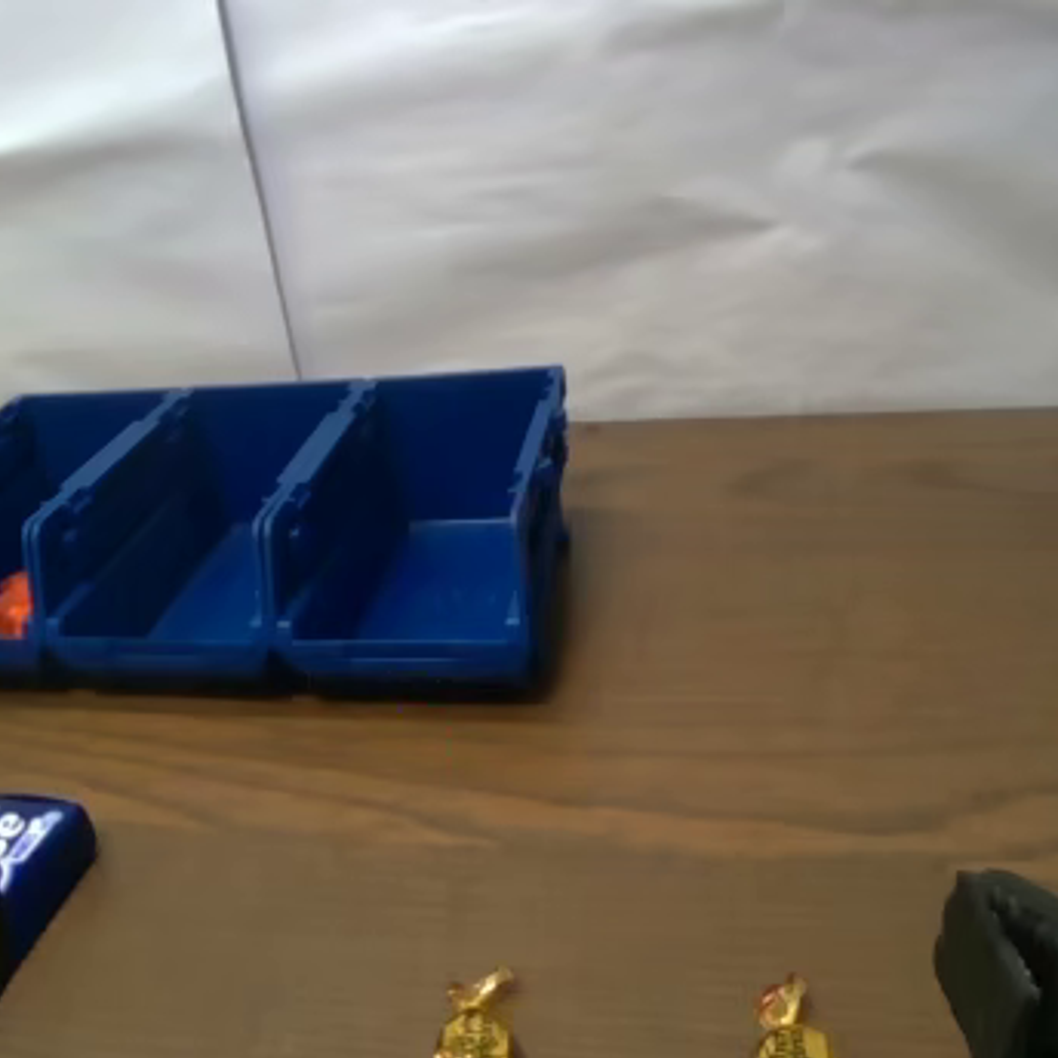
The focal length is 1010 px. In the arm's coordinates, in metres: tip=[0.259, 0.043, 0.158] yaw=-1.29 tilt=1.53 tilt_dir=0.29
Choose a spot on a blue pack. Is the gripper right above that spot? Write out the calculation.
Blue pack: at (23, 856)
Where the gripper would land: below the picture
Error right in the picture ≈ -0.170 m
Error up in the picture ≈ 0.152 m
Picture right, in the arm's axes = (cos(yaw), sin(yaw)) = (cos(-1.29), sin(-1.29)) = (0.277, -0.961)
Picture up, in the arm's axes = (-sin(yaw), cos(yaw)) = (0.961, 0.277)
Move = error right · picture right + error up · picture up = -0.170 · (0.277, -0.961) + 0.152 · (0.961, 0.277) = (0.099, 0.205) m
Goal = tip + move = (0.259, 0.043) + (0.099, 0.205) = (0.358, 0.248) m
Distance to move = √(0.099² + 0.205²) = 0.228 m
Lined up (within 0.02 m)? 0.228 ≥ 0.02, so no
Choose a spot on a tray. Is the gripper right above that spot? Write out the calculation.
Tray: at (216, 536)
Where the gripper would land: below the picture
Error right in the picture ≈ -0.169 m
Error up in the picture ≈ 0.384 m
Picture right, in the arm's axes = (cos(yaw), sin(yaw)) = (cos(-1.29), sin(-1.29)) = (0.277, -0.961)
Picture up, in the arm's axes = (-sin(yaw), cos(yaw)) = (0.961, 0.277)
Move = error right · picture right + error up · picture up = -0.169 · (0.277, -0.961) + 0.384 · (0.961, 0.277) = (0.322, 0.269) m
Goal = tip + move = (0.259, 0.043) + (0.322, 0.269) = (0.581, 0.312) m
Distance to move = √(0.322² + 0.269²) = 0.420 m
Lined up (within 0.02 m)? 0.420 ≥ 0.02, so no
